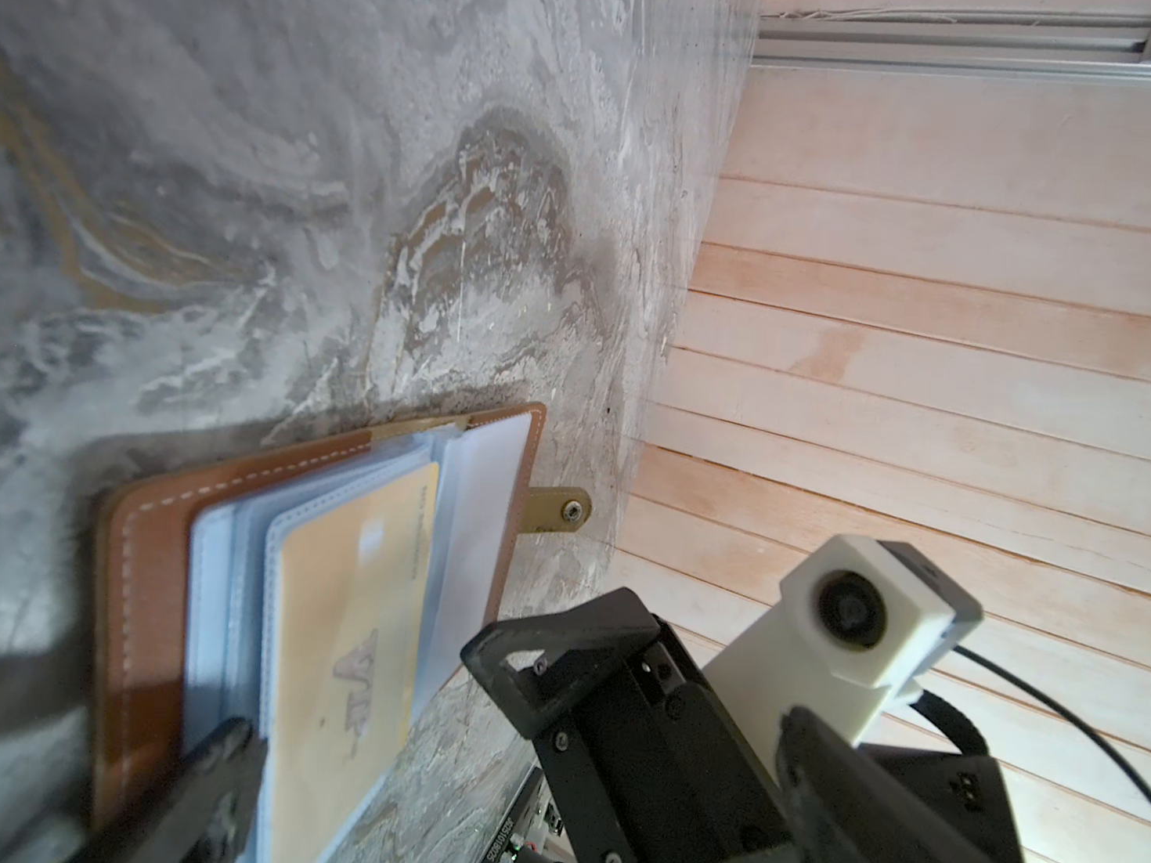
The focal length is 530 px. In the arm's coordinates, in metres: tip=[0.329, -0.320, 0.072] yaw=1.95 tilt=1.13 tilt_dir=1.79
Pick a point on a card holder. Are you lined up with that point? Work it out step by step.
Card holder: at (142, 589)
Where the gripper would land, going straight down: (317, 647)
Gap right in the image ≈ -0.019 m
Gap up in the image ≈ 0.033 m
Image right, in the arm's axes = (cos(yaw), sin(yaw)) = (cos(1.95), sin(1.95)) = (-0.370, 0.929)
Image up, in the arm's axes = (-sin(yaw), cos(yaw)) = (-0.929, -0.370)
Move = gap right × image right + gap up × image up = -0.019 × (-0.370, 0.929) + 0.033 × (-0.929, -0.370) = (-0.024, -0.030) m
New position = tip + move = (0.329, -0.320) + (-0.024, -0.030) = (0.305, -0.350) m
Distance to move = √((-0.024)² + (-0.030)²) = 0.038 m
Lined up (within 0.02 m)? 0.038 ≥ 0.02, so no
